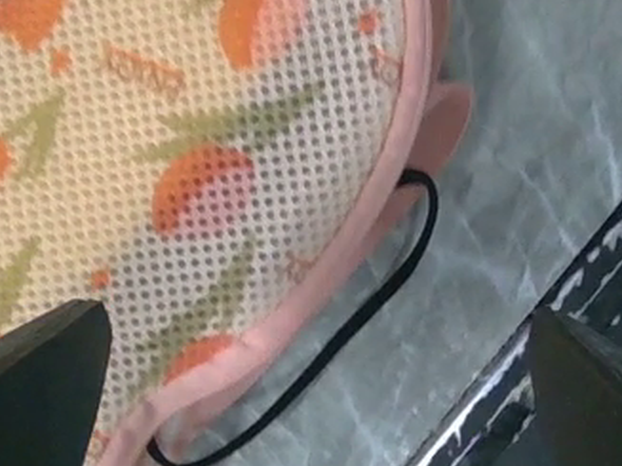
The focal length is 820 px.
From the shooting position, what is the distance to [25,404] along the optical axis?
11.4cm

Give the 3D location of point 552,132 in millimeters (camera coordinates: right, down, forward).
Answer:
(75, -31, 250)

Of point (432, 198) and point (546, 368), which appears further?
point (432, 198)

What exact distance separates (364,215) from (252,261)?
3.1 centimetres

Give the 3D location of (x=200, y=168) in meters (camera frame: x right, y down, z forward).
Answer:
(-0.027, -0.016, 0.206)

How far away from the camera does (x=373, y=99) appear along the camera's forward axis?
19.9cm

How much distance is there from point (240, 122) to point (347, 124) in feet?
0.086

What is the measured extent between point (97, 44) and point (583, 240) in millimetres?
155

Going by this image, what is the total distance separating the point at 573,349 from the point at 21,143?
14.8 cm

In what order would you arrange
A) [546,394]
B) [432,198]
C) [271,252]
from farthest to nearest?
[432,198] → [271,252] → [546,394]

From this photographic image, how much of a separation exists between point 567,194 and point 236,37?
4.61 inches

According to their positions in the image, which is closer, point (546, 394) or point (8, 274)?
point (546, 394)

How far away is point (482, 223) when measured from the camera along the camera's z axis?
255mm

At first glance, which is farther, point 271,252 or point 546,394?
point 271,252

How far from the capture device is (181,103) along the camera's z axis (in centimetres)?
20.6

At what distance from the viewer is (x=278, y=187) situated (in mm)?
205

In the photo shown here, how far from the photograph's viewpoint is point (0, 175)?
0.684ft

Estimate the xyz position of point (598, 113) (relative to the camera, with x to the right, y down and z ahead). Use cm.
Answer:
(8.9, -3.7, 24.9)

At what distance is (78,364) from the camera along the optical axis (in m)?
0.136

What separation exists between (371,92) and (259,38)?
0.100 ft

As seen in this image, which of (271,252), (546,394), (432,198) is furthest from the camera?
(432,198)

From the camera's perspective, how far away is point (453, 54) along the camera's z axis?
9.73 inches

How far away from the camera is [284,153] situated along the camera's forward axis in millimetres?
203
